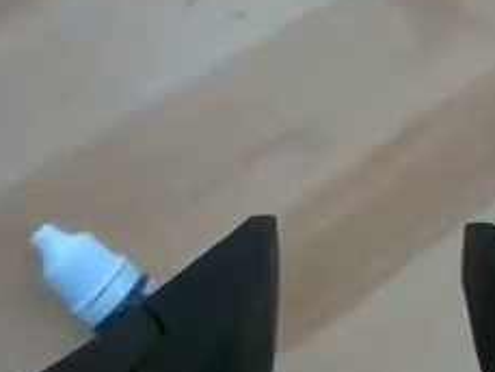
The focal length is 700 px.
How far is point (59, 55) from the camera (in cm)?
17.7
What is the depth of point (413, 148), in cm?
20.7
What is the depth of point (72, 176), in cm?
17.7
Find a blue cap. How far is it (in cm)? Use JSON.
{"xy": [83, 269], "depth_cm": 16.4}
